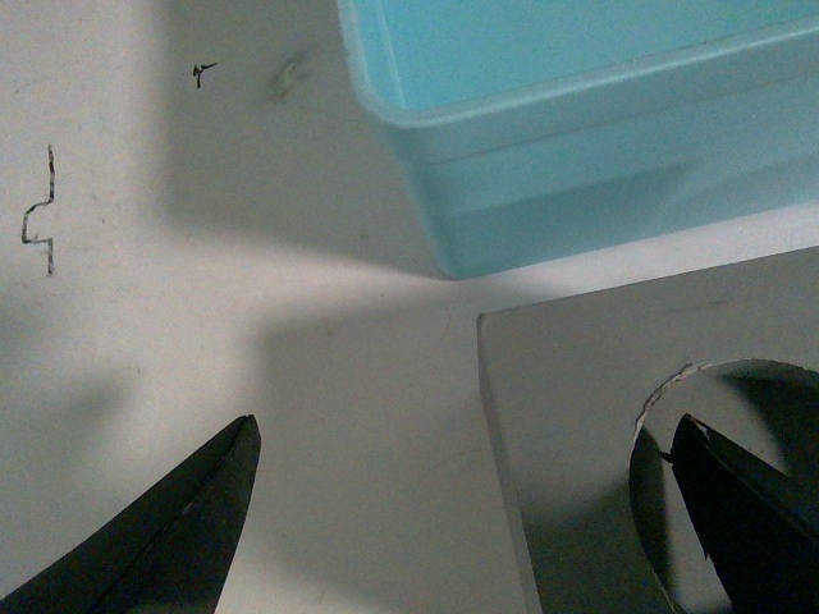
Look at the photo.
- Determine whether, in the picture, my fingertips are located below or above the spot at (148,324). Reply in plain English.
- In the picture, the fingertips are below the spot at (148,324).
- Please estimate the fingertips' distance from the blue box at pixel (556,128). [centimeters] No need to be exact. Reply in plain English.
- I estimate 6cm.
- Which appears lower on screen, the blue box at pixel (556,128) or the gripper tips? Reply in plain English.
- The gripper tips are lower in the photo.
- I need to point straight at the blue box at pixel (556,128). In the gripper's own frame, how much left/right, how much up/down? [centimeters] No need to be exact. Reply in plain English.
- It's 2cm to the right and 5cm up.
